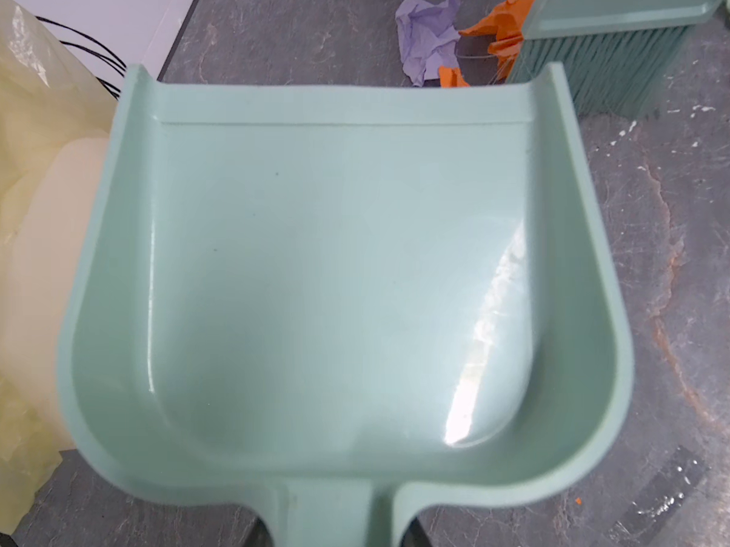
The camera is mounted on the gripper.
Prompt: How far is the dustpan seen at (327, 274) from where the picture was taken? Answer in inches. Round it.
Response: Approx. 5 in.

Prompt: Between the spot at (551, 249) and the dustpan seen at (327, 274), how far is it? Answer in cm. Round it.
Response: Approx. 7 cm.

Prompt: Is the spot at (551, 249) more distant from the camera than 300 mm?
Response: No.

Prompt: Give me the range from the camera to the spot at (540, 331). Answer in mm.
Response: Approx. 126 mm.

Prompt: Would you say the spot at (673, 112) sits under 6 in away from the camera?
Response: No.

